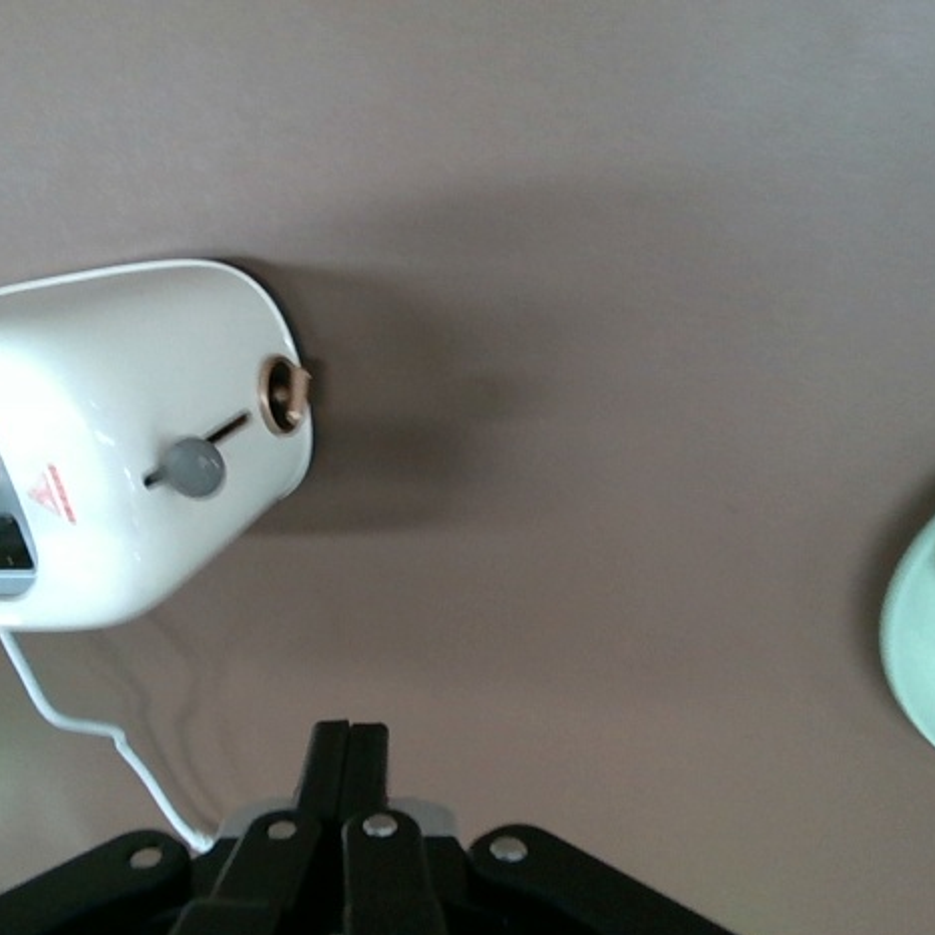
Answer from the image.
Prompt: If the brass-coloured dial at pixel (283, 394) were slid straight toward the toaster at pixel (97, 422), would it move left or right across the image?
Response: Left

Prompt: With x increasing rightward in the image, would sorting the list [the brass-coloured dial at pixel (283, 394), the toaster at pixel (97, 422)] by descending x leave it unchanged?
Response: Yes

Prompt: Should a rope on the grey button at pixel (193, 470) be pulled leftwards to centre it in the frame?
Response: No

